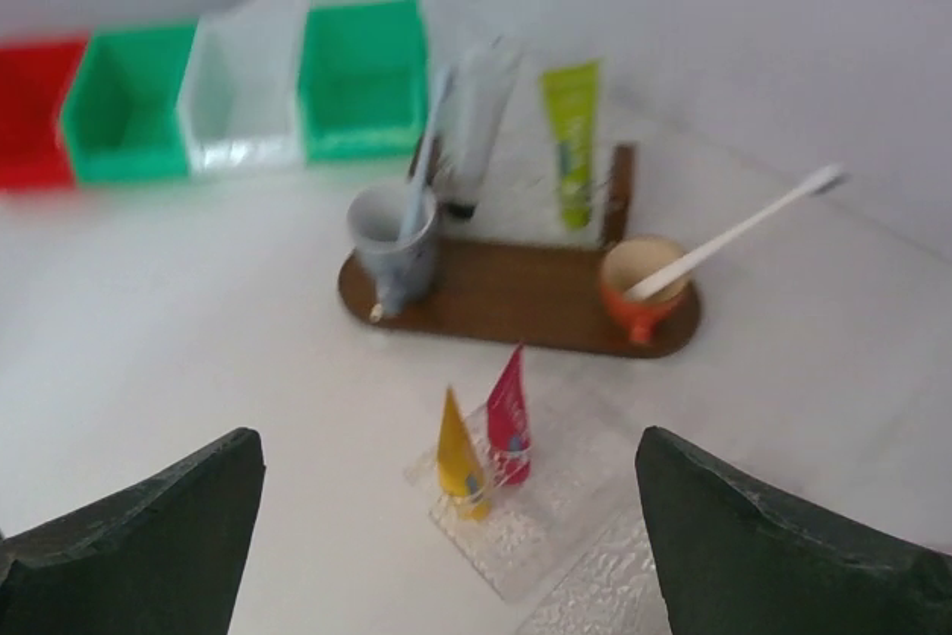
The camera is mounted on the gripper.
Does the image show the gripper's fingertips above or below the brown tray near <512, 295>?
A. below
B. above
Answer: A. below
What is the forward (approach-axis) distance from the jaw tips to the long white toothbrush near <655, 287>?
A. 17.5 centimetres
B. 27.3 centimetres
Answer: B. 27.3 centimetres
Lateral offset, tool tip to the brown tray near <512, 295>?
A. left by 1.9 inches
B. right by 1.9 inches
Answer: B. right by 1.9 inches
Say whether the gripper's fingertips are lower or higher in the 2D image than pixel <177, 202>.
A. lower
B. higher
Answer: A. lower
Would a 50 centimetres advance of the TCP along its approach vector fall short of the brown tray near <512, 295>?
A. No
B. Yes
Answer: A. No
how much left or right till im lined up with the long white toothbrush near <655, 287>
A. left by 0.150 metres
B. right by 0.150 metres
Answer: B. right by 0.150 metres
